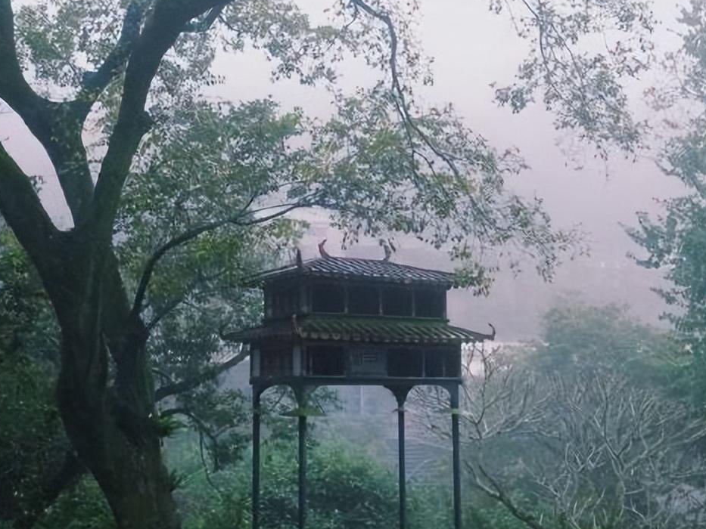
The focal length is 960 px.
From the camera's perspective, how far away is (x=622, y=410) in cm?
1712

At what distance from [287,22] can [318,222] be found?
116 ft

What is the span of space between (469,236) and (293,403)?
834cm

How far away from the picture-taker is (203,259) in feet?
36.6

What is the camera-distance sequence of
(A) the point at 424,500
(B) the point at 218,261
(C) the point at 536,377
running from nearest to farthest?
(B) the point at 218,261 → (A) the point at 424,500 → (C) the point at 536,377

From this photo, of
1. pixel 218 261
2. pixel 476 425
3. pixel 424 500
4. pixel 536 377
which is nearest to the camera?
pixel 218 261

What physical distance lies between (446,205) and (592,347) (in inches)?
694

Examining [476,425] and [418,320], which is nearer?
[418,320]

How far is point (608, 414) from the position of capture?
18.0 m

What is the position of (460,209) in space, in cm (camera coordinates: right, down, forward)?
(127, -65, 1128)

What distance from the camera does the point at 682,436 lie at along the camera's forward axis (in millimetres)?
18778

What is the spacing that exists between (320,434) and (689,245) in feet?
49.1

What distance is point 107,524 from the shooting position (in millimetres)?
10568

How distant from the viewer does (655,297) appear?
2322 inches

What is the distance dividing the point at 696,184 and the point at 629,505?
7.22 metres

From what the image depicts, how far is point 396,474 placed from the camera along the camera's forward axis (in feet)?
67.9

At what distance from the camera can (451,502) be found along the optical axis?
1891 cm

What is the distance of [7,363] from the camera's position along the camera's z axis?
10.9m

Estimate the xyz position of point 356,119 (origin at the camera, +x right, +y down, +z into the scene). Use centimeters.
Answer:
(5, -177, 1164)

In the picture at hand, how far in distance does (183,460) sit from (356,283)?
14553mm

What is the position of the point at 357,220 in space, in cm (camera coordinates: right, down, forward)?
(5, -49, 1066)

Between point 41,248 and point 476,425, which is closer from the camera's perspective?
point 41,248

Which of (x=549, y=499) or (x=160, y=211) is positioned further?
(x=549, y=499)
